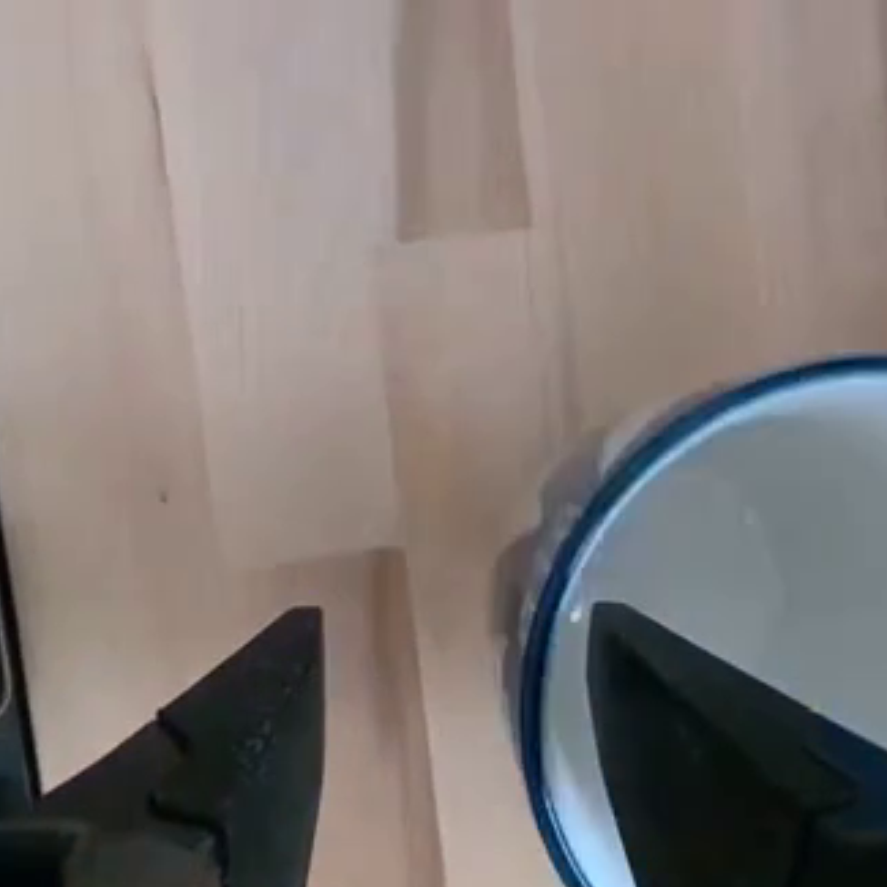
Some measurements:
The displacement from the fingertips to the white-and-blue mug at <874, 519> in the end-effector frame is 7.1 centimeters right, 0.0 centimeters up and 3.8 centimeters forward.
